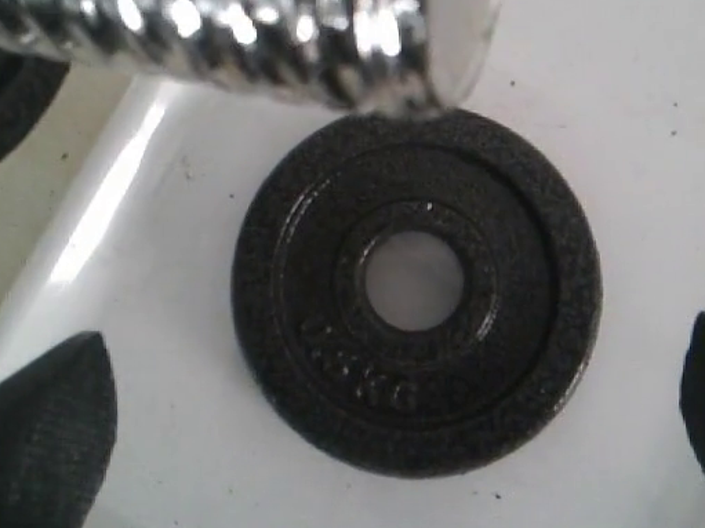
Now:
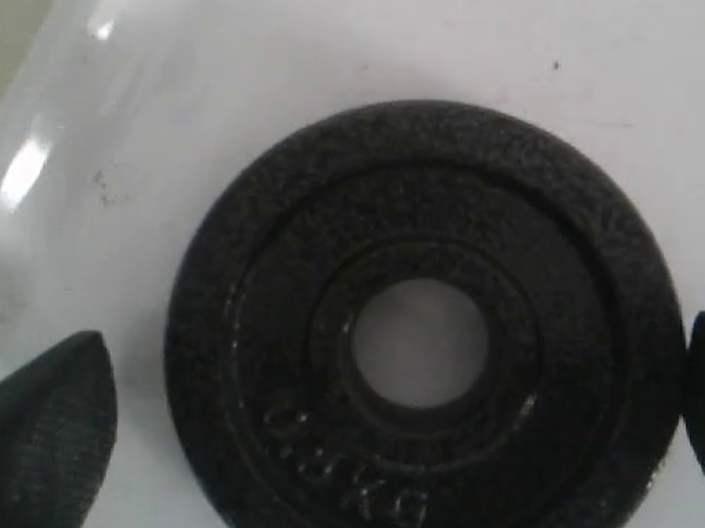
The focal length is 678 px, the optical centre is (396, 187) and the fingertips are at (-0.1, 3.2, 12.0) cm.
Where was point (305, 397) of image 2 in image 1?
[331, 313]
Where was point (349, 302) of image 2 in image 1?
[363, 242]
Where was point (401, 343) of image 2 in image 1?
[399, 282]
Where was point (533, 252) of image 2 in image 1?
[493, 210]
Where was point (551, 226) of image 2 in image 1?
[506, 192]
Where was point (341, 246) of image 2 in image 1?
[357, 205]
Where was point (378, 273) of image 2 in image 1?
[384, 222]
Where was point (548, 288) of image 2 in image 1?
[504, 237]
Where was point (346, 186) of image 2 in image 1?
[362, 161]
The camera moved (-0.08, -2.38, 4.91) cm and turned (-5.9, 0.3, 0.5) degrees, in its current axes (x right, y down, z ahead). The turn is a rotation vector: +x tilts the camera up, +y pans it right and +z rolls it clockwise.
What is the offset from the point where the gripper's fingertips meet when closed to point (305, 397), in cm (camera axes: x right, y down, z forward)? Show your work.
In image 1: (331, 313)
Lens distortion: small
With the camera's turn undone = (331, 313) rotated by (5.9, -0.3, -0.5) degrees = (329, 242)
Shift in y = 242 - 397 = -155 px
Pixels from centre = 242 - 187 = 55 px
Depth = (focal length × move down - pixels from centre × move ahead) / shift = (678 × (-2.38) - 55 × 4.91) / (-155) = (-1613.64 - 270.05) / (-155) = -1883.69 / (-155) = 12.2 cm
Right of the camera = (x - centre x) × depth / focal length = (305 - 396) × 12.2 / 678 = -1.6 cm
Down from the camera = (y - centre y) × depth / focal length = (397 - 187) × 12.2 / 678 = 3.8 cm
Offset = (right, down, depth) - fingertips = (-1.6, 3.8, 12.2) - (-0.1, 3.2, 12.0) = (-1.5, 0.6, 0.2) cm
Would closing now pinch that exact spot? yes
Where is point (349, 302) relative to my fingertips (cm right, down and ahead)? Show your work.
In image 1: (363, 242)
Lens distortion: small
With the camera's turn undone = (363, 242) rotated by (5.9, -0.3, -0.5) degrees = (360, 172)
Shift in y = 172 - 302 = -130 px
Pixels from centre = 172 - 187 = -15 px
Depth = (focal length × move down - pixels from centre × move ahead) / shift = (678 × (-2.38) - (-15) × 4.91) / (-130) = (-1613.64 - (-73.65)) / (-130) = -1539.99 / (-130) = 11.8 cm
Right of the camera = (x - centre x) × depth / focal length = (349 - 396) × 11.8 / 678 = -0.8 cm
Down from the camera = (y - centre y) × depth / focal length = (302 - 187) × 11.8 / 678 = 2.0 cm
Offset = (right, down, depth) - fingertips = (-0.8, 2.0, 11.8) - (-0.1, 3.2, 12.0) = (-0.7, -1.2, -0.2) cm
Would closing now pinch that exact spot? maybe
